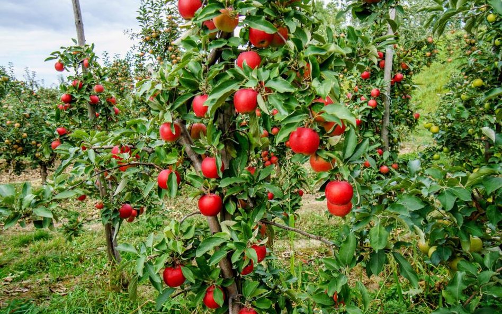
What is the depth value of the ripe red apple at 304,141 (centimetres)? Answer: About 85.2 cm
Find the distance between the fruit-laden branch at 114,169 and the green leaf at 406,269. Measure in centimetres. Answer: About 91.7 cm
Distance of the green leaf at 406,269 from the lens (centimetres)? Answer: About 93.6 cm
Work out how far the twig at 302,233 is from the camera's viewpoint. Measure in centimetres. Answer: About 102.7 cm
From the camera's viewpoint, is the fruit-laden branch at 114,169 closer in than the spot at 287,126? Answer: No
